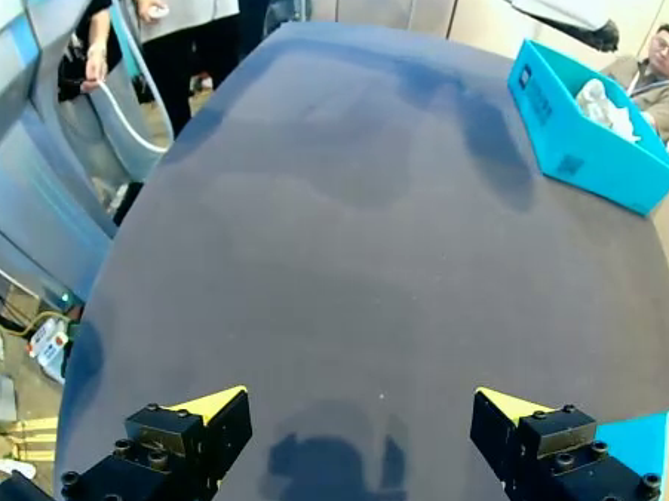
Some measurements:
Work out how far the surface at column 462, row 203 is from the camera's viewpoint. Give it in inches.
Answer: 15.8
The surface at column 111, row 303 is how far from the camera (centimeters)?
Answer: 33.0
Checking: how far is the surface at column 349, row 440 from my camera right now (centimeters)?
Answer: 25.5
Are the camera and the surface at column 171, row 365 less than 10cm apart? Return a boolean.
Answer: False
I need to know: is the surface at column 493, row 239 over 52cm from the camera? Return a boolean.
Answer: False
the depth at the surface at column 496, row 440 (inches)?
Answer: 3.2
